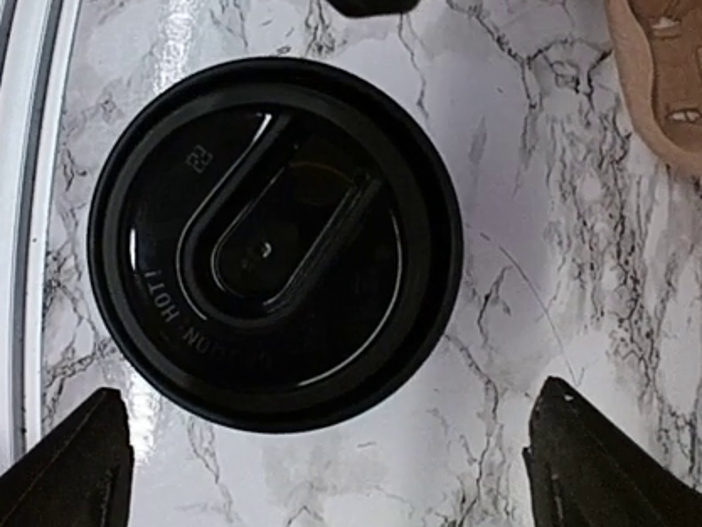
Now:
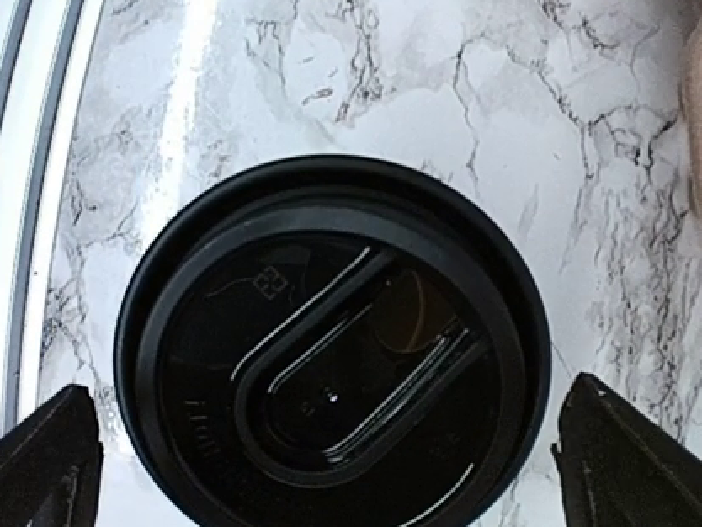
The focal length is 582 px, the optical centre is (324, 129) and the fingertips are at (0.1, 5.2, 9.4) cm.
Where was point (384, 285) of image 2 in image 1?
[293, 149]
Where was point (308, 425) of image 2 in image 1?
[251, 280]
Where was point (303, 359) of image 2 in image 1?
[237, 222]
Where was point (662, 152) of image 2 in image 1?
[600, 79]
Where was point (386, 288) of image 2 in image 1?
[295, 152]
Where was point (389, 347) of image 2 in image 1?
[308, 202]
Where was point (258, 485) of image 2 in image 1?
[214, 340]
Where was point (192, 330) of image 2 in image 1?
[143, 211]
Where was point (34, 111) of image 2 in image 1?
[26, 91]
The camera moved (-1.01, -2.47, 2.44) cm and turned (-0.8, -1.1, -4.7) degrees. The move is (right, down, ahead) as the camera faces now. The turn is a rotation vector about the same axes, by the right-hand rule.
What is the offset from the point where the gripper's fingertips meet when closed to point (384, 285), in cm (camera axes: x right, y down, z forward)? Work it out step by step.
Match in image 1: (293, 149)
Lens distortion: small
With the camera's turn undone = (293, 149) rotated by (0.8, 1.1, 4.7) degrees = (303, 139)
Disparity in y = 139 - 285 = -146 px
Pixels from centre = 139 - 129 = 10 px
Depth = (focal length * move down - pixels from centre * move ahead) / disparity = (582 * (-2.47) - 10 * 2.44) / (-146) = (-1437.54 - 24.4) / (-146) = -1461.94 / (-146) = 10.0 cm
Right of the camera = (x - centre x) * depth / focal length = (384 - 324) * 10.0 / 582 = 1.0 cm
Down from the camera = (y - centre y) * depth / focal length = (285 - 129) * 10.0 / 582 = 2.7 cm
From the fingertips = (right, down, depth) - fingertips = (1.0, 2.7, 10.0) - (0.1, 5.2, 9.4) = (0.9, -2.5, 0.6) cm
Between the fingers? no
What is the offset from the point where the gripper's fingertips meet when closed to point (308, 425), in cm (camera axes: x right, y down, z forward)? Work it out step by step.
Match in image 1: (251, 280)
Lens distortion: too large to triangulate
Depth by eye: about 9.6 cm
Right of the camera: about -0.3 cm
Down from the camera: about 5.3 cm
From the fingertips = (right, down, depth) - fingertips = (-0.3, 5.3, 9.6) - (0.1, 5.2, 9.4) = (-0.4, 0.1, 0.2) cm
Between the fingers? yes
